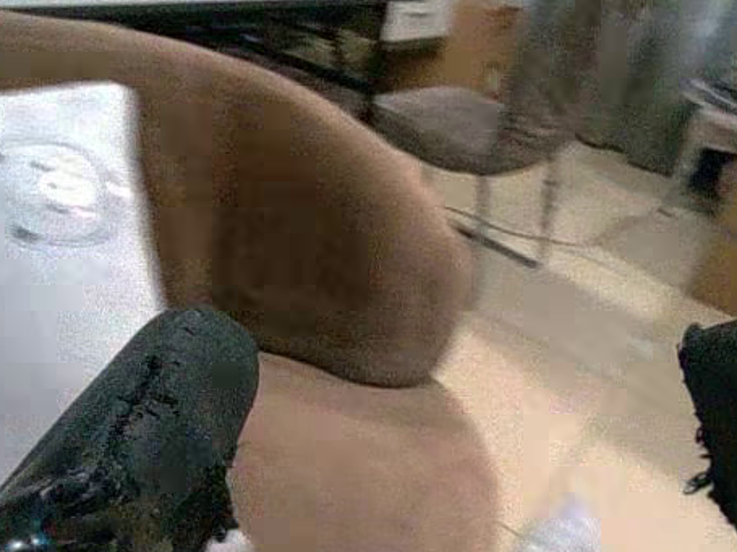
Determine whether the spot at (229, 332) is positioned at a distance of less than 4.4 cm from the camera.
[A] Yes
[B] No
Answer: B
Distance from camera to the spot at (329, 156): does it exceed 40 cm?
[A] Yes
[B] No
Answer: A
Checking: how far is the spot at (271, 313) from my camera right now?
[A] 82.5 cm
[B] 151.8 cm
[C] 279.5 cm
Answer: A
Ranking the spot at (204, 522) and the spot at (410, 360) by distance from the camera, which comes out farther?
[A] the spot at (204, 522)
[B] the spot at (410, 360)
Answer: B
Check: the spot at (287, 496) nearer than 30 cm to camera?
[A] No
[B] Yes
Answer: A
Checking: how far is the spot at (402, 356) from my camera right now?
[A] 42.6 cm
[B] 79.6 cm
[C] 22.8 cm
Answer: B
